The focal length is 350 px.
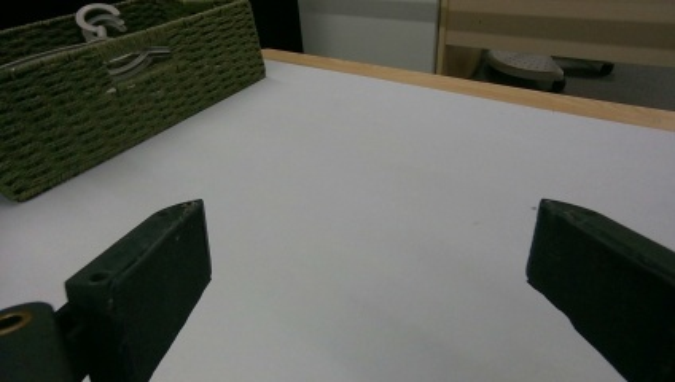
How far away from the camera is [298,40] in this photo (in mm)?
1539

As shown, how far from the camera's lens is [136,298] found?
6.5 cm

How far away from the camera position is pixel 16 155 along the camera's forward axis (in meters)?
0.347

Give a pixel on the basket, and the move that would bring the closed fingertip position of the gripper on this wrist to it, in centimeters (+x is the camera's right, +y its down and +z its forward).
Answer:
(136, 88), offset (-25.1, -13.4, 30.3)

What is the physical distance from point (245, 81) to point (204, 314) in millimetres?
400

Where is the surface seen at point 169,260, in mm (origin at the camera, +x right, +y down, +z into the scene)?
(-37, 15, 76)

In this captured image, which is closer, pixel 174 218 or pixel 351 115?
pixel 174 218

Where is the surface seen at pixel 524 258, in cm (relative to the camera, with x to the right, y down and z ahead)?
(13.6, 4.8, 24.7)

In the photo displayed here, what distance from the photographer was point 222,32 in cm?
48.4

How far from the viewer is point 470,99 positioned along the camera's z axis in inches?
17.38

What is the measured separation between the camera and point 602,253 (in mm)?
69

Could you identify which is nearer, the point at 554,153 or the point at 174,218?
the point at 174,218

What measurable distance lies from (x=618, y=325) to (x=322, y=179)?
28.7 centimetres

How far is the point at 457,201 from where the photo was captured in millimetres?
300

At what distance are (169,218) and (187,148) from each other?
36.7cm

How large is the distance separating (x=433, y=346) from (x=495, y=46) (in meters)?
1.401

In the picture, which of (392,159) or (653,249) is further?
(392,159)

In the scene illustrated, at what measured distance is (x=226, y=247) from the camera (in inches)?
11.21
